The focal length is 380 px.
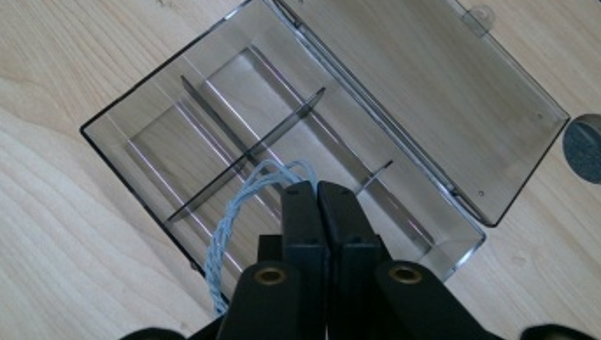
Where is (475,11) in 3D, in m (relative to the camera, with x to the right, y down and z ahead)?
(0.123, -0.112, 0.278)

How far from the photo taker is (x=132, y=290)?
21.7 centimetres

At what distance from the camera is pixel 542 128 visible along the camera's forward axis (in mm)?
267

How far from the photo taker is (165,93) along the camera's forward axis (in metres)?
0.23

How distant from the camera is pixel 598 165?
27.5 centimetres

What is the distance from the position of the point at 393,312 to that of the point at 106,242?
0.21 metres

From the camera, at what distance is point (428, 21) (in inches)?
10.78

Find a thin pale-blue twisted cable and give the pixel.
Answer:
[225,228]

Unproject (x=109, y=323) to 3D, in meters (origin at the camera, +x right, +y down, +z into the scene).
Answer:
(-0.111, 0.090, 0.212)

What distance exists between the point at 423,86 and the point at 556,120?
94mm

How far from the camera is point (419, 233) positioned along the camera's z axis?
0.24 meters

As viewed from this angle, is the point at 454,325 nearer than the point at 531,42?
Yes

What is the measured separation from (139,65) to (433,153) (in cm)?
20.2

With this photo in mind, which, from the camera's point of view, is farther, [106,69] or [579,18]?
[579,18]

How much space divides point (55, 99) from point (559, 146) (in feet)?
1.10

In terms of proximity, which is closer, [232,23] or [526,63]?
[232,23]

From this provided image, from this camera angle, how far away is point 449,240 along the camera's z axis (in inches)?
9.64

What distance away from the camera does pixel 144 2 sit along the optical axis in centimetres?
25.2
